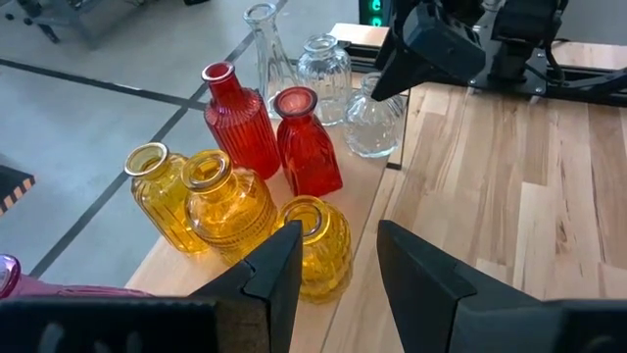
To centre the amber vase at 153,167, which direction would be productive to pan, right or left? Left.
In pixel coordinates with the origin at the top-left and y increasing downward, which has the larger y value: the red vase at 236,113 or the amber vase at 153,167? The amber vase.
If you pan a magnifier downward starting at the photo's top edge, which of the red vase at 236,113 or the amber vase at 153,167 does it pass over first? The red vase.
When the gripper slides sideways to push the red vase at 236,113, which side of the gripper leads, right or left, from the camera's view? Left.
